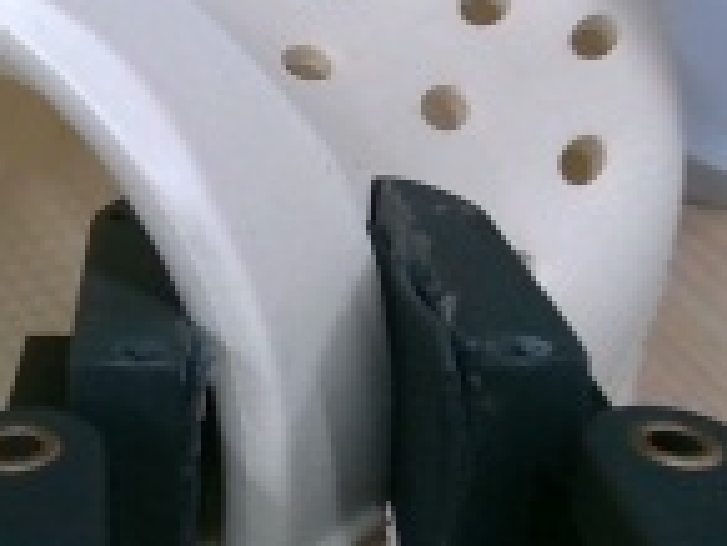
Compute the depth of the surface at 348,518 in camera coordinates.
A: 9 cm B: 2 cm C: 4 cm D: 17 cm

A

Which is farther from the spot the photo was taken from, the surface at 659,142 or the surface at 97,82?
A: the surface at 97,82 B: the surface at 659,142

B

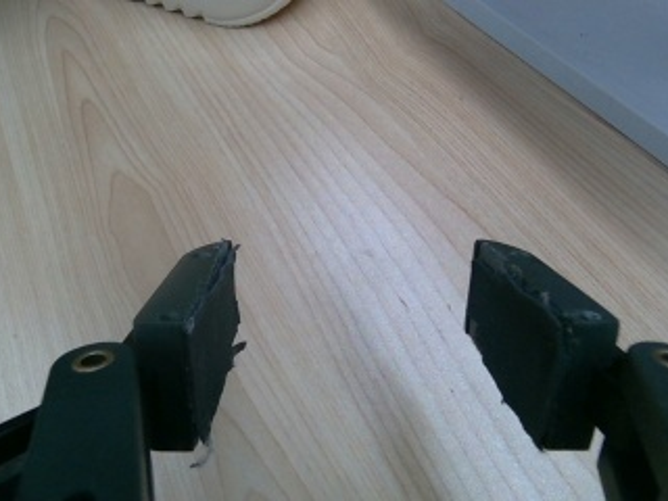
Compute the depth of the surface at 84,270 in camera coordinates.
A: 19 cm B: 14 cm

A

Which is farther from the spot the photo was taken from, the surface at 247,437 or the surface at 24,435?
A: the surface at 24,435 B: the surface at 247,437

B

